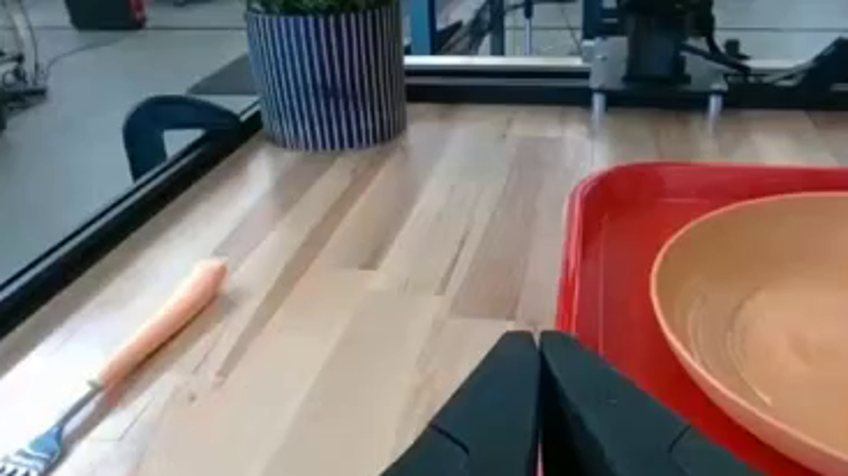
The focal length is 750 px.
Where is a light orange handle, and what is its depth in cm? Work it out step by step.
Location: (195, 296)
Endpoints: (104, 389), (225, 261)
Size in the image = sqrt((225 - 104)**2 + (389 - 261)**2) = 176 px
True size ~ 10.2 cm
Distance = focal length * true size / size in the image = 750 * 10.2 / 176 = 43.5 cm
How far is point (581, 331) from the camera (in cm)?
38.9
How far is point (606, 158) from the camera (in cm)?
61.6
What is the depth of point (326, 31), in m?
0.593
